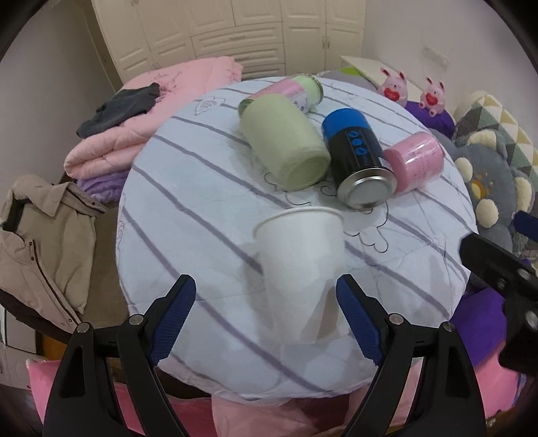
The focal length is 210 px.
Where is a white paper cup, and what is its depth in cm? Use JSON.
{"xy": [301, 266], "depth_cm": 12.7}
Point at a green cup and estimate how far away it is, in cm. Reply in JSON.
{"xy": [285, 153], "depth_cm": 19.1}
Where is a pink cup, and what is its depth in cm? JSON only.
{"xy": [415, 161], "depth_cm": 17.4}
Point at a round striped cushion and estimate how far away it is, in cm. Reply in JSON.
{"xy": [188, 235], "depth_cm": 21.1}
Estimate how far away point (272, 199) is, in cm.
22.6
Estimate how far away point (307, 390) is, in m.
0.131
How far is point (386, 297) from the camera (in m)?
0.158
